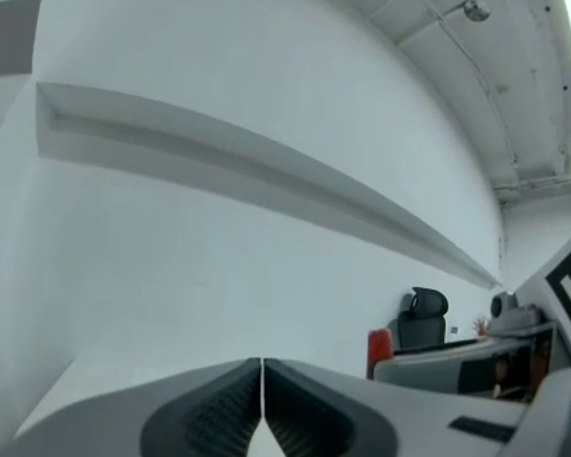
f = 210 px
- Give me the direct distance from the spot at 195,243 to the spot at 130,131. [cm] No need to be exact.
- 41 cm
- Please report the distance between the lens and the spot at 75,301. [cm] No need to be exact.
- 39 cm
- How far is the spot at 405,149 from me, looking through this camera, in cm? No need to be exact.
- 102 cm
- Distance from the spot at 75,301 to the spot at 277,151, in cm? No need to be exact.
- 74 cm
- how far is it the spot at 405,149 to the spot at 119,268
[cm] No need to be exact.
- 132 cm
- please estimate depth for the spot at 135,318
[cm] No need to be exact.
- 46 cm
- Need the camera-distance difference: the spot at 277,151 minus the spot at 119,268. [cm] No need to be exact.
- 18 cm
- Camera-to-spot at 195,243 range, in cm? No need to be exact.
- 59 cm
